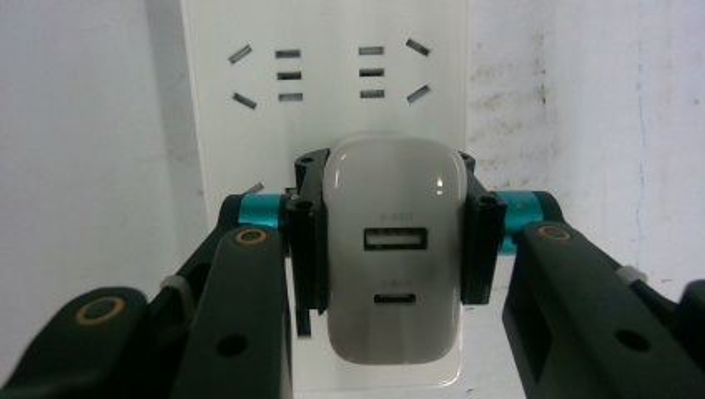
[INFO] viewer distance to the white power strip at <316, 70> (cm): 11.1
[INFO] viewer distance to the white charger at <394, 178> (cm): 8.7
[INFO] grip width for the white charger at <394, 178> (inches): 1.3
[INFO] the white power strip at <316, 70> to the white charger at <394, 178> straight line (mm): 47
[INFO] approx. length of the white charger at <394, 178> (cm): 5.9
